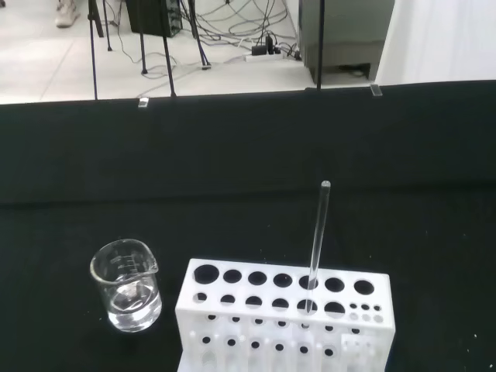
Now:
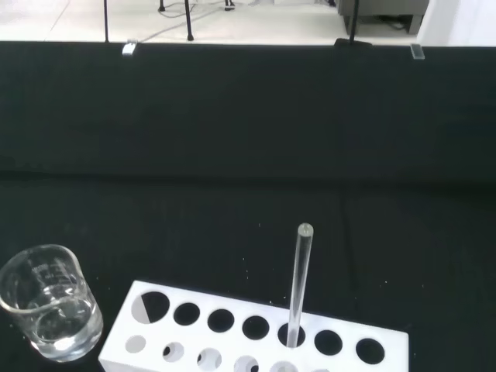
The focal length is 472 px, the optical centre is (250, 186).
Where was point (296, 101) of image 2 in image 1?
[285, 133]
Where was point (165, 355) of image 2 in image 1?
[222, 302]
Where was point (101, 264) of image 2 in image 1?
hidden
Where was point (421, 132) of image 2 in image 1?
[386, 149]
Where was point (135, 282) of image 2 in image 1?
[191, 259]
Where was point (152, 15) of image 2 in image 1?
[136, 77]
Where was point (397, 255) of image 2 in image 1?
[377, 238]
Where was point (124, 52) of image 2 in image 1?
[139, 105]
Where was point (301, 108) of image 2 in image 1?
[290, 138]
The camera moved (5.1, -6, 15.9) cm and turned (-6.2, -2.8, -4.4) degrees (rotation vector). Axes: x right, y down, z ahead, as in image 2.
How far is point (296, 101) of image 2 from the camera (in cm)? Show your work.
Match in image 1: (285, 133)
Lens distortion: small
With the camera's turn undone = (285, 133) rotated by (6.2, 2.8, 4.4) degrees = (315, 84)
Shift in x = 315 - 296 = 19 px
Pixels from centre = 315 - 250 = 65 px
Depth = (focal length * move right - pixels from centre * move ahead) / shift = (472 * 5.1 - 65 * 15.9) / 19 = (2407.2 - 1033.5) / 19 = 1373.7 / 19 = 72.3 cm
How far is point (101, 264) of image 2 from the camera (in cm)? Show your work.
Match in image 1: hidden, so can't triangulate
Depth: about 52.1 cm
